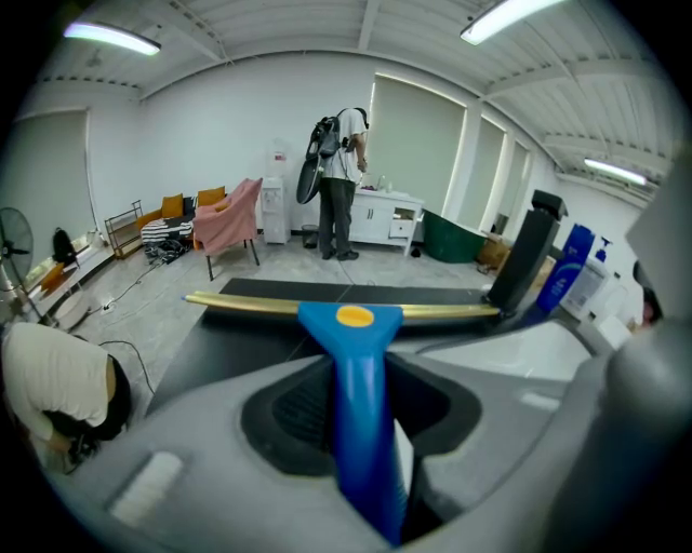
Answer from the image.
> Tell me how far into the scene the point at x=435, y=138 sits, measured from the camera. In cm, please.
I'd say 188.6 cm.
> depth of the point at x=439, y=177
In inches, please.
Roughly 87.8 in.
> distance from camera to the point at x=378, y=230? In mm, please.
Depth: 2007 mm.
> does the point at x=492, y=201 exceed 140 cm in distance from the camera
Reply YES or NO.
YES.
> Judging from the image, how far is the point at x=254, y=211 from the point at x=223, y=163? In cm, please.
Around 127.1 cm.
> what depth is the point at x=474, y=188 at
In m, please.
Somewhere near 2.324 m.
